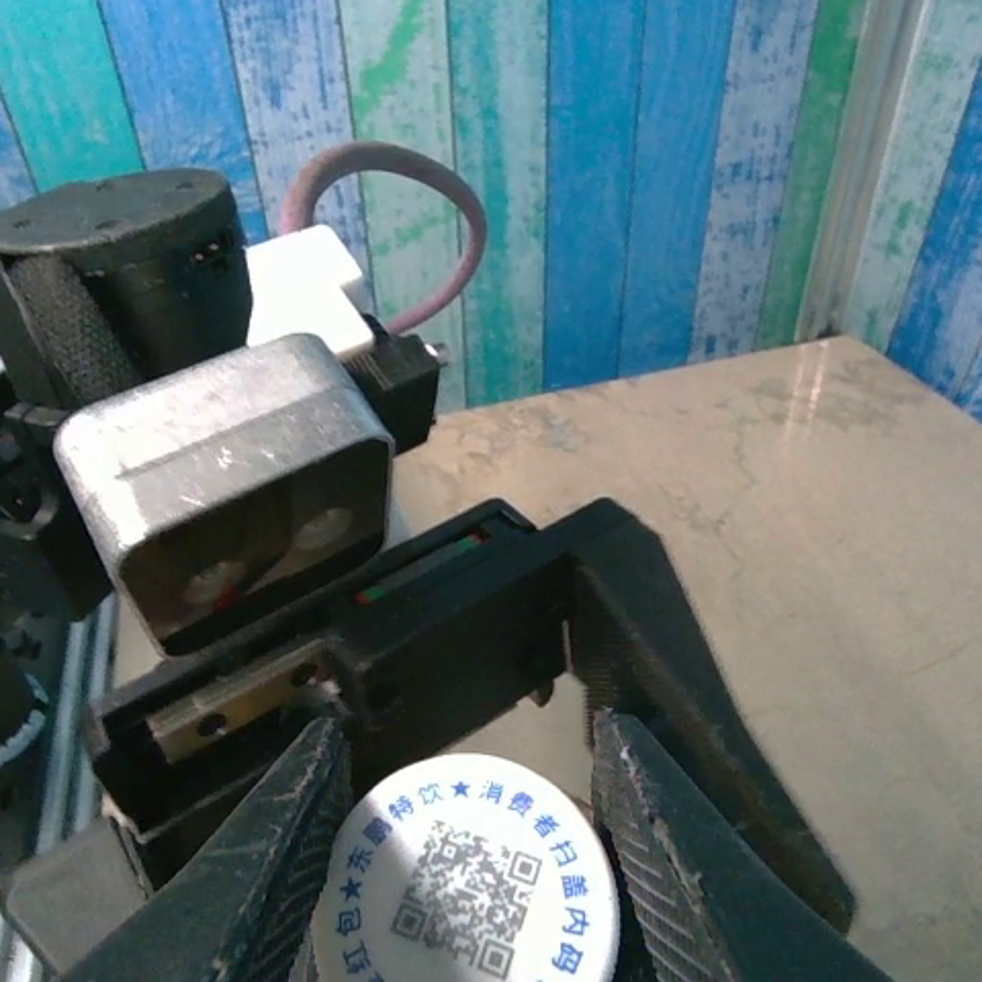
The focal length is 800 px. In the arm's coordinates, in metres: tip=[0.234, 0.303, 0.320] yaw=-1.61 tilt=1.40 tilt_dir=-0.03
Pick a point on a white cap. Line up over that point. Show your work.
White cap: pixel (467, 884)
Spot straight below the gripper: below the image
Error right in the image: about 0.000 m
Error up in the image: about -0.019 m (as if seen from straight overhead; perspective puts the point's pixel above the landing spot)
Image right, in the arm's axes = (cos(yaw), sin(yaw)) = (cos(-1.61), sin(-1.61)) = (-0.039, -0.999)
Image up, in the arm's axes = (-sin(yaw), cos(yaw)) = (0.999, -0.039)
Move = error right * image right + error up * image up = 0.000 * (-0.039, -0.999) + (-0.019) * (0.999, -0.039) = (-0.019, 0.001) m
New position = tip + move = (0.234, 0.303) + (-0.019, 0.001) = (0.215, 0.304) m
Length of the move = sqrt((-0.019)^2 + 0.001^2) = 0.019 m
Already lined up (within 0.02 m)? 0.019 < 0.02, so yes
